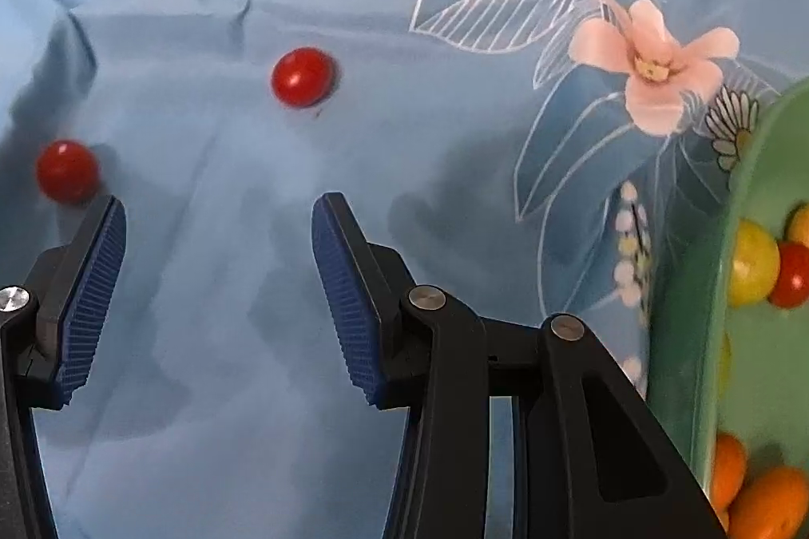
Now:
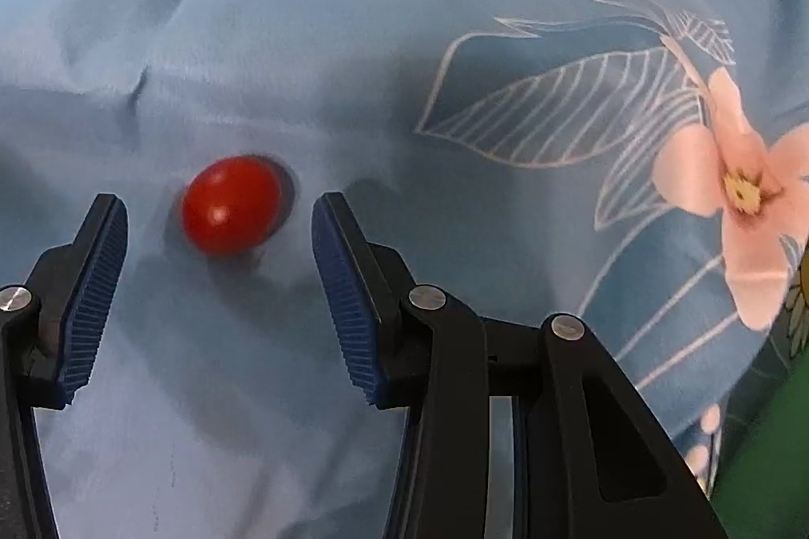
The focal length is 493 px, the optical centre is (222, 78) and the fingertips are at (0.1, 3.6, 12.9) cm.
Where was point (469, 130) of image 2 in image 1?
[442, 28]
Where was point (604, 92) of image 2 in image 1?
[531, 2]
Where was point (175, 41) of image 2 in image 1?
out of view
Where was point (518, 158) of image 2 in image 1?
[478, 47]
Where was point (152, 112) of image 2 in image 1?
[253, 25]
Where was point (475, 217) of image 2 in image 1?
[451, 82]
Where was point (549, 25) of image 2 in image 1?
out of view
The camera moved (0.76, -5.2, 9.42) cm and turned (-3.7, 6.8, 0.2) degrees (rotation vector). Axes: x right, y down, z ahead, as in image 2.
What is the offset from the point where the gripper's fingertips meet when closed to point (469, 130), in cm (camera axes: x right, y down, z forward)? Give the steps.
In image 1: (442, 28)
Lens distortion: too large to triangulate
Depth by eye: about 12.6 cm
Right of the camera: about 6.9 cm
Down from the camera: about 1.5 cm
From the fingertips = (right, down, depth) - fingertips = (6.9, 1.5, 12.6) - (0.1, 3.6, 12.9) = (6.8, -2.1, -0.3) cm
Is that point where the fingertips would close? no
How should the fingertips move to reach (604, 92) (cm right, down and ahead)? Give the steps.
In image 1: (531, 2)
Lens distortion: too large to triangulate
Depth by eye: about 11.3 cm
Right of the camera: about 11.3 cm
Down from the camera: about 0.4 cm
From the fingertips = (right, down, depth) - fingertips = (11.3, 0.4, 11.3) - (0.1, 3.6, 12.9) = (11.2, -3.2, -1.6) cm
Is that point where the fingertips would close? no
